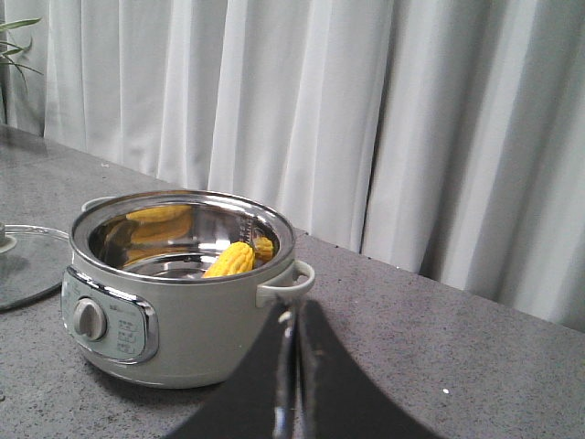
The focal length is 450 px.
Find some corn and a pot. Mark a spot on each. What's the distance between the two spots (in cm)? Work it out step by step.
Corn: at (236, 260), depth ≈ 53.1 cm
Pot: at (157, 325), depth ≈ 39.9 cm
Gap in the image plane ≈ 6.7 cm
Depth gap = 53.1 - 39.9 = 13.2 cm
Total distance = sqrt(gap in the image plane^2 + depth gap^2) = sqrt(6.7^2 + 13.2^2) = 14.8 cm
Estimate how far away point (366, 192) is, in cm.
78.4
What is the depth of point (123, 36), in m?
1.001
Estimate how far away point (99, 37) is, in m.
1.070
